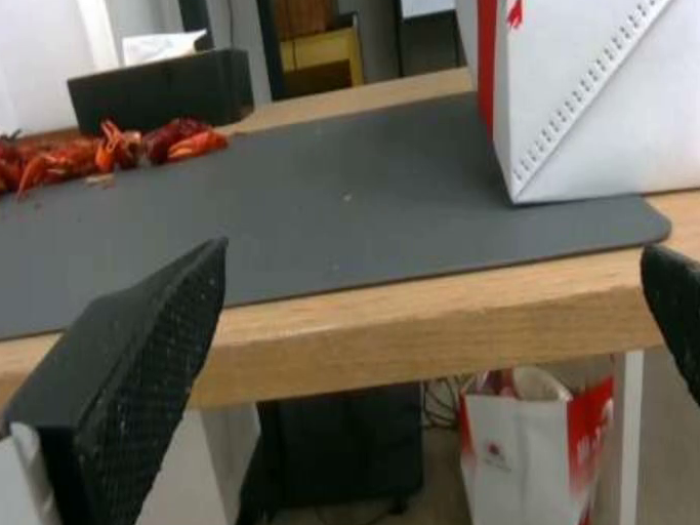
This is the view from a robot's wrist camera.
Input: Along the viewing direction, how far away is the point at (545, 332)? In cm, please. Leave out the unit.
Output: 22.0
Input: Along the viewing direction, how far away is the point at (35, 134)? In cm, please. Leave out the unit.
Output: 89.1
Input: Along the viewing direction, how far away is the point at (83, 474)? In cm, please. Leave out the unit.
Output: 6.9
Input: Along the viewing direction, how far away is the point at (447, 289)? In cm, please. Leave out the unit.
Output: 23.0
Input: Along the viewing direction, how far away is the point at (125, 23)? In cm, please. Leave out the unit.
Output: 89.3
Input: Along the viewing direction, how far away is the point at (293, 490)? In cm, please. Leave out the unit.
Output: 122.5
Input: Estimate depth: the point at (233, 459). In cm, please. Leave out the unit.
Output: 120.8
